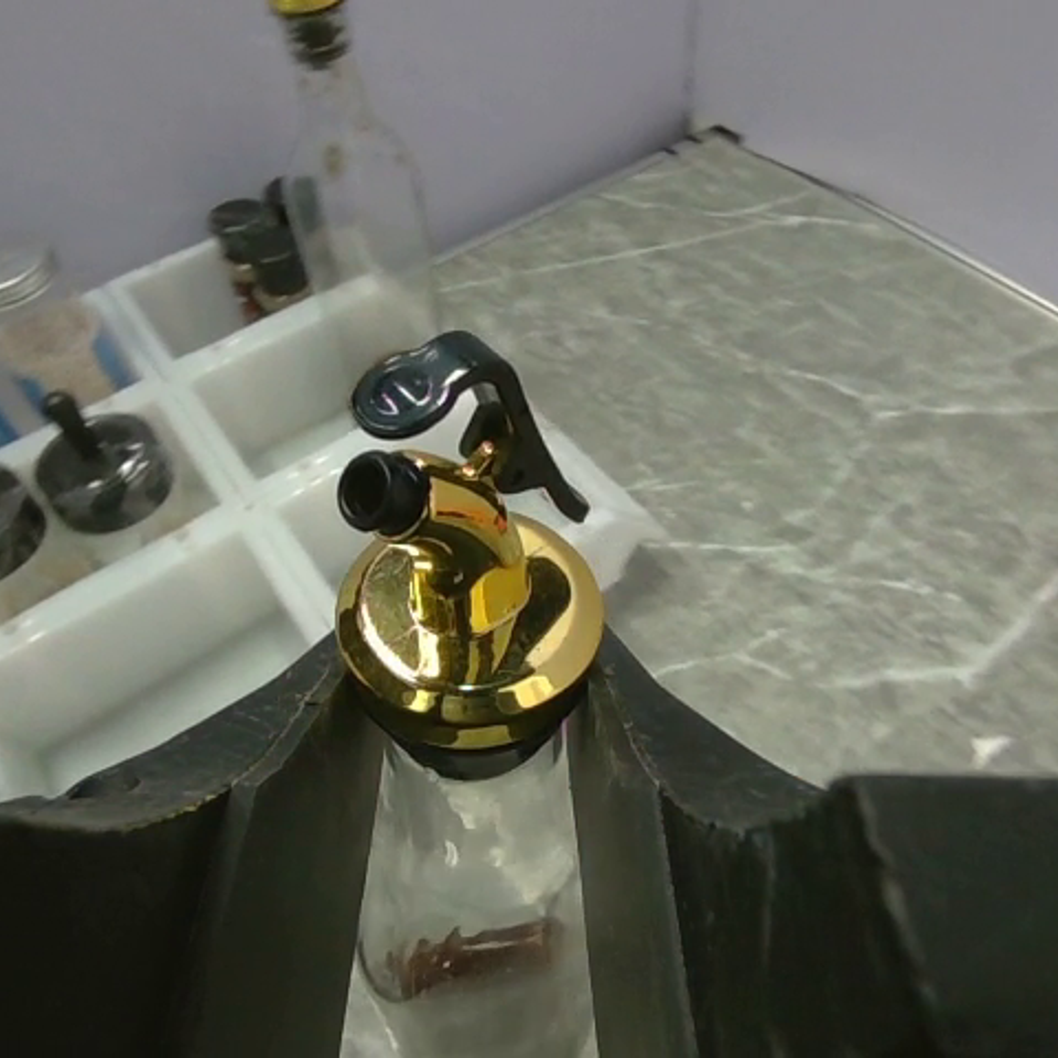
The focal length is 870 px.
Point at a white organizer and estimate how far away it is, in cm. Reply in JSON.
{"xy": [51, 695], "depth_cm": 42.8}
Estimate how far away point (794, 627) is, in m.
0.460
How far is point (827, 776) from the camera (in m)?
0.411
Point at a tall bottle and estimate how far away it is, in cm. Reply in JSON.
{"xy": [353, 197], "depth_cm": 41.7}
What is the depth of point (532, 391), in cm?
58.8
